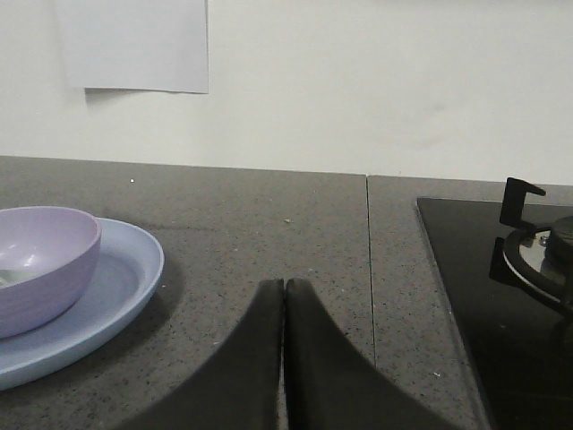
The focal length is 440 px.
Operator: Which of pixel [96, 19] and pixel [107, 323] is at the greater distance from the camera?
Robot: pixel [96, 19]
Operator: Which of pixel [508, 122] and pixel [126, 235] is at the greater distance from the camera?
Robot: pixel [508, 122]
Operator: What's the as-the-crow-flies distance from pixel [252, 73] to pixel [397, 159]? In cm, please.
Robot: 25 centimetres
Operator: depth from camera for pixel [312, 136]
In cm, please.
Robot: 66 centimetres
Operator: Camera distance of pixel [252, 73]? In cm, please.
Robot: 64 centimetres
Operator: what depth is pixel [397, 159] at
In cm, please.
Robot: 65 centimetres
